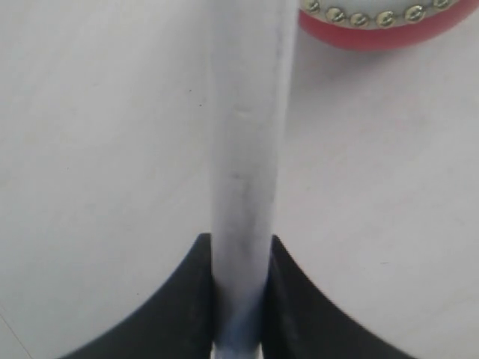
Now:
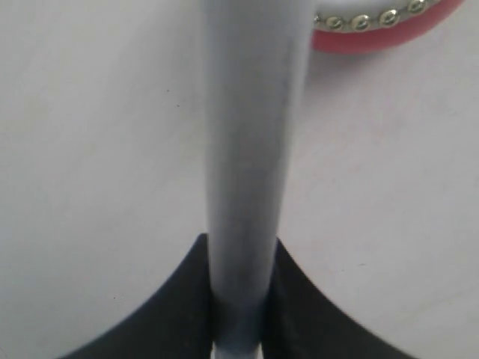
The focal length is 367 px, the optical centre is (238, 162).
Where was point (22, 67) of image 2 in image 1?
[50, 69]
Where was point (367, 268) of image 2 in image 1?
[390, 267]
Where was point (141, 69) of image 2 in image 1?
[165, 70]
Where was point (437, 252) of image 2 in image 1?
[461, 250]
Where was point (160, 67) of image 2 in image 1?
[184, 68]
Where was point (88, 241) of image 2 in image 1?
[113, 237]
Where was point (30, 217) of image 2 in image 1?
[57, 214]
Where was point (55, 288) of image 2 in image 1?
[81, 283]
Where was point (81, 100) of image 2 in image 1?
[108, 101]
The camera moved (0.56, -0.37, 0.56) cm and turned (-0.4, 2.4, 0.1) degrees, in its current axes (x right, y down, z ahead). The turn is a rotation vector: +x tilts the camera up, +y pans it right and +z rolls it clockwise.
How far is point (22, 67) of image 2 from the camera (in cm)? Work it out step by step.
In image 1: (50, 69)
Lens distortion: small
Corrected for the turn = (50, 69) rotated by (0.4, -2.4, -0.1) degrees = (30, 64)
Shift in x = 30 - 22 = 8 px, too small to triangulate
Estimated depth ~ 37.9 cm
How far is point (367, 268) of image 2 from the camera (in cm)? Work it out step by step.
In image 1: (390, 267)
Lens distortion: small
Corrected for the turn = (390, 267) rotated by (0.4, -2.4, -0.1) degrees = (372, 262)
Shift in y = 262 - 268 = -6 px, too small to triangulate
Estimated depth ~ 30.0 cm
